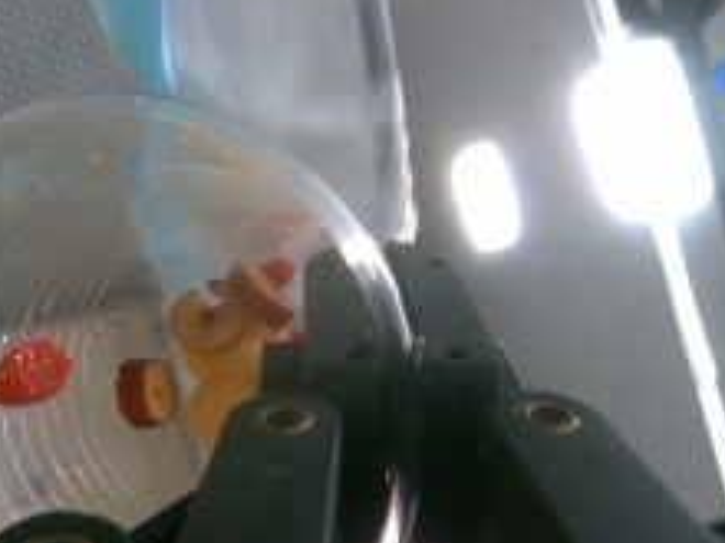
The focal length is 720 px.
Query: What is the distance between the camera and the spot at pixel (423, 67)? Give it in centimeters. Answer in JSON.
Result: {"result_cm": 254.3}
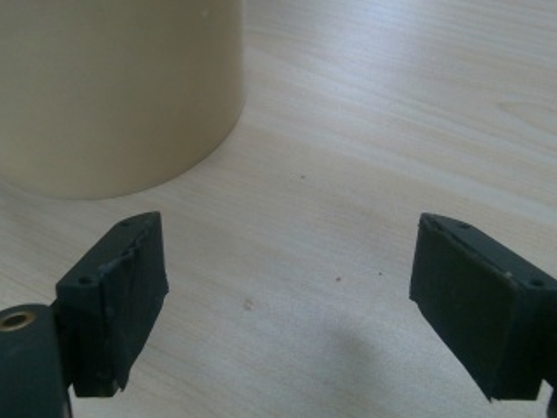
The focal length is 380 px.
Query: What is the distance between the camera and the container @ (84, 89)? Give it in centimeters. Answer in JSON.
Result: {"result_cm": 10.7}
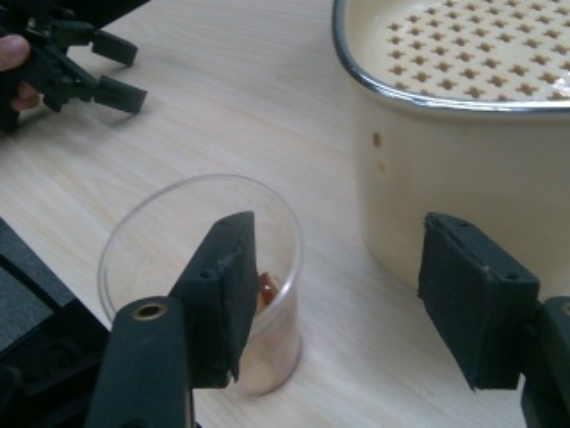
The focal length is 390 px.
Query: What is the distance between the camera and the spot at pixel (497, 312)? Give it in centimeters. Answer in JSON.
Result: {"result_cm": 6.9}
